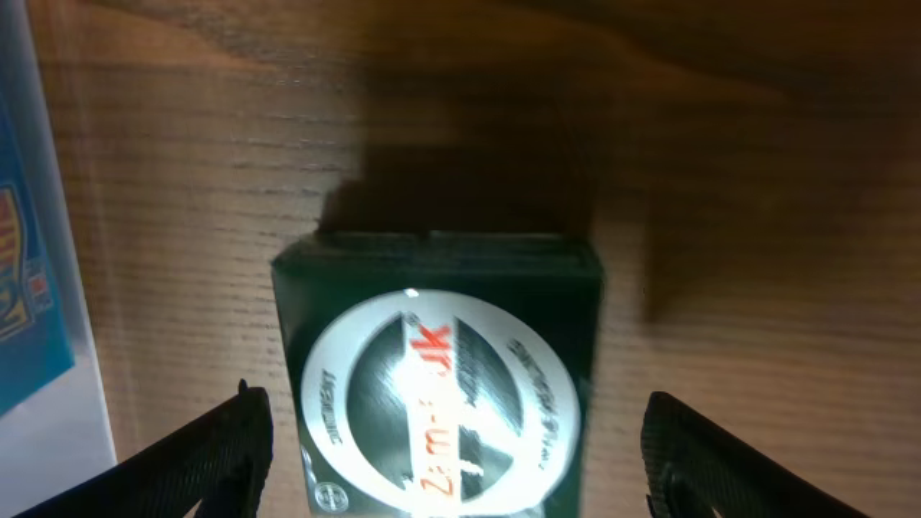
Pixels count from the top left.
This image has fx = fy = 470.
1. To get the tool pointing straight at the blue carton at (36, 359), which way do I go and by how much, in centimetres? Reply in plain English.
The alignment correction needed for the blue carton in the gripper's frame is 10.0 cm to the left and 0.3 cm up.
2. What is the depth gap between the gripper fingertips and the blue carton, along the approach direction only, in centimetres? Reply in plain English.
Depth-wise, along the approach, the blue carton lies in front of the fingers by 1.7 cm.
